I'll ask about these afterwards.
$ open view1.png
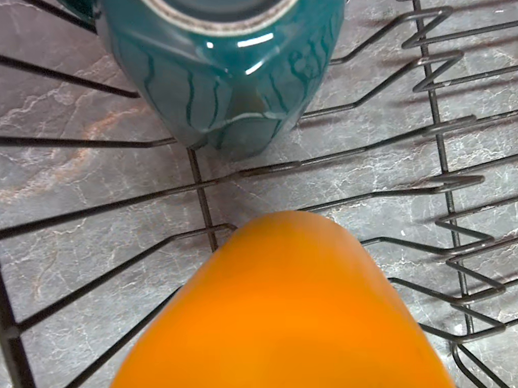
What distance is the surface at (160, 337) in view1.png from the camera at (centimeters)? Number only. 6.9
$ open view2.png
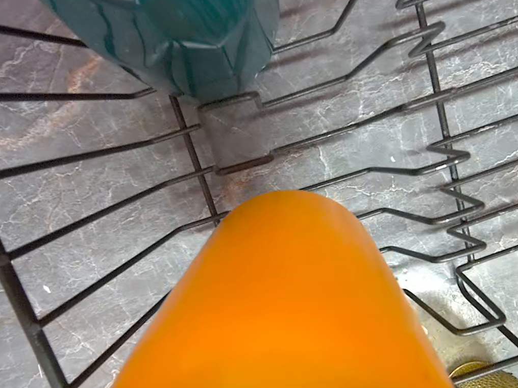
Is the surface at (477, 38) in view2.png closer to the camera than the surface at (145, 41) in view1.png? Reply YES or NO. NO
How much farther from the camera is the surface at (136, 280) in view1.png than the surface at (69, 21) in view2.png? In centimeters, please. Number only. 11.3
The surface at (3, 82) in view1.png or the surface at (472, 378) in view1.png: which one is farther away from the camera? surface at (472, 378) in view1.png
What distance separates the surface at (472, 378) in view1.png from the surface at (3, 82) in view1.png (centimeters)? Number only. 35.5
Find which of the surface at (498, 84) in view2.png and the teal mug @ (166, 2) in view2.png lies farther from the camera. surface at (498, 84) in view2.png
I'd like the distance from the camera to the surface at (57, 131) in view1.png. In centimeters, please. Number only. 20.8
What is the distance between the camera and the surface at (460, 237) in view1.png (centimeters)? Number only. 23.4
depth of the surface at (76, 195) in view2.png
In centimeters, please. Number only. 23.2
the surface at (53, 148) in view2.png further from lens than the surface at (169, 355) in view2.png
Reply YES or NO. YES
